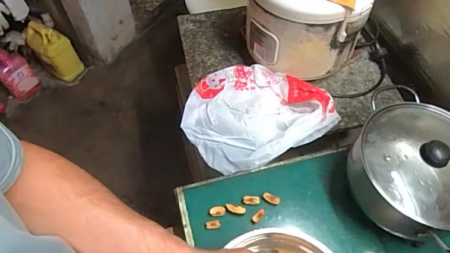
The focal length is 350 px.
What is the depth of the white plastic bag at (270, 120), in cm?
73.0
